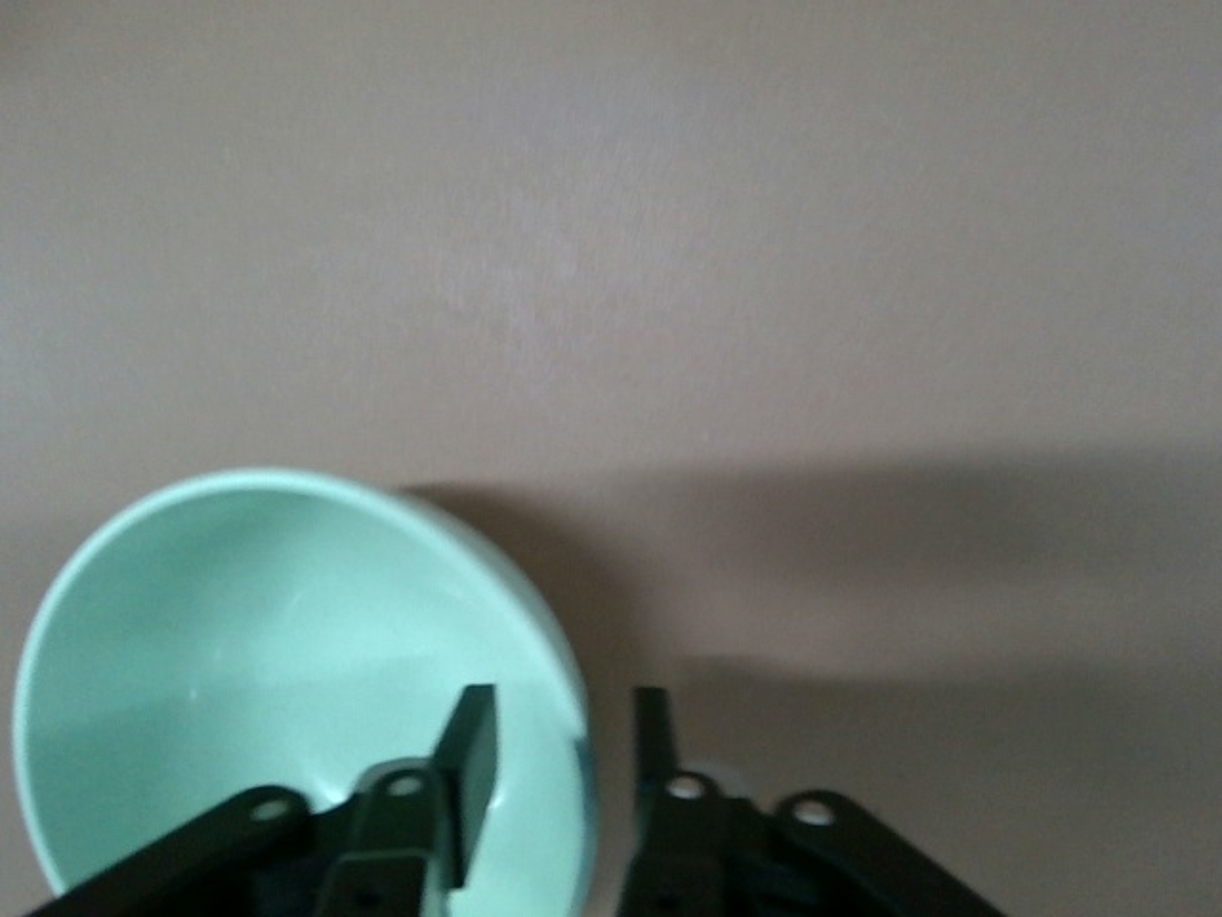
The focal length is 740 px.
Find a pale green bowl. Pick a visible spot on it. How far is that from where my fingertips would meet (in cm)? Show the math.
Where the fingertips would meet: at (567, 730), depth ≈ 16.4 cm
Pale green bowl: at (256, 629), depth ≈ 20.2 cm
Forward = object depth - fingertip depth = 20.2 - 16.4 = 3.8 cm
Right of the fingertips ≈ -8.8 cm
Down from the fingertips ≈ -1.4 cm
Distance = √(forward² + right² + down²) = √(3.8² + (-8.8)² + (-1.4)²) = 9.7 cm
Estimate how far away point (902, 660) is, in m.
0.182
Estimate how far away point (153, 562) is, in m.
0.179
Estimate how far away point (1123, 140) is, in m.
0.162
